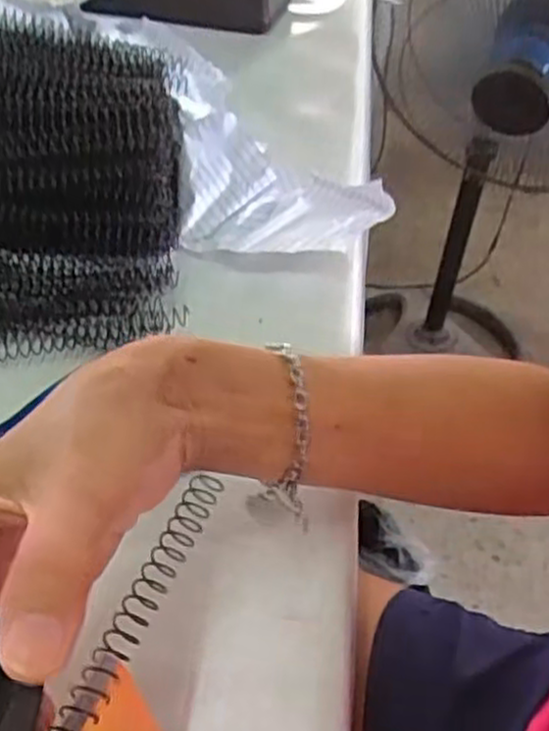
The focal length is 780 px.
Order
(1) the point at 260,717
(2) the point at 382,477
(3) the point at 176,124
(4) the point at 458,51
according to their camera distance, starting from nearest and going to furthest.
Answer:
1. (1) the point at 260,717
2. (2) the point at 382,477
3. (3) the point at 176,124
4. (4) the point at 458,51

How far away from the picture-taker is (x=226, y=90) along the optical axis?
0.580m

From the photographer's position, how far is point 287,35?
0.700 m

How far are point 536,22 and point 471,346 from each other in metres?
0.634

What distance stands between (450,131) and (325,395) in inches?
35.76

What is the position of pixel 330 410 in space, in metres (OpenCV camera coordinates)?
(0.022, 0.018, 0.313)

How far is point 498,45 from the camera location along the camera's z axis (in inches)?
37.97

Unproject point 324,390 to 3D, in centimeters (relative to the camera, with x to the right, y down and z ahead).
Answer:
(2.0, 1.0, 31.3)

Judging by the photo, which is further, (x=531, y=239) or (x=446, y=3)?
(x=531, y=239)

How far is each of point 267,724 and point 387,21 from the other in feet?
2.686

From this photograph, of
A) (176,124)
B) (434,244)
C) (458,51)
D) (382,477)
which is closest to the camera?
(382,477)

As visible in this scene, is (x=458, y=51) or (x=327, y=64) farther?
(x=458, y=51)

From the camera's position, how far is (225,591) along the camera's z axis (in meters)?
0.340

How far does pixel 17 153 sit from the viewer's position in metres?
0.444

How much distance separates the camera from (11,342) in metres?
0.429

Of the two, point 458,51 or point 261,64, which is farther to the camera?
point 458,51

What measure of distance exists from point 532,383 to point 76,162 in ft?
0.909

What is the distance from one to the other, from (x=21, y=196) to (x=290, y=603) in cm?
27.4

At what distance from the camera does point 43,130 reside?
1.477ft

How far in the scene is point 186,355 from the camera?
0.909 ft

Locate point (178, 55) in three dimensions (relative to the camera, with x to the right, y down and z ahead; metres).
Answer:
(-0.069, -0.220, 0.558)

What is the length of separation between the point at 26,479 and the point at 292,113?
1.466 ft

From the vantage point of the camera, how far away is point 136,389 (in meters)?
0.252
